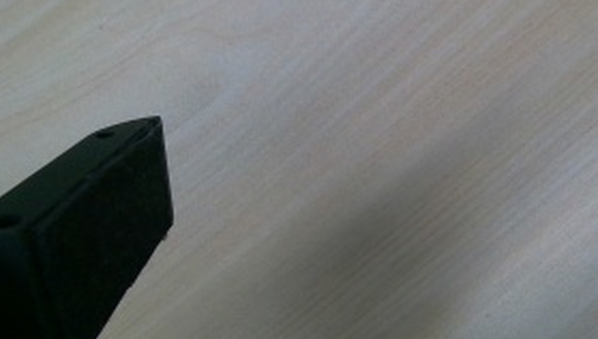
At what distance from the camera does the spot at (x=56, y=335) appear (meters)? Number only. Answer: 0.071
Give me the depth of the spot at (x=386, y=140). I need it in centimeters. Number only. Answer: 14.5
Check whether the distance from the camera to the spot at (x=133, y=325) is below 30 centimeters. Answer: yes
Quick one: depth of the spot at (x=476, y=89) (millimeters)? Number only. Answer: 141
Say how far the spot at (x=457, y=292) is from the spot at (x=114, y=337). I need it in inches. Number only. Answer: 4.2
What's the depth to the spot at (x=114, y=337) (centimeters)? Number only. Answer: 15.5
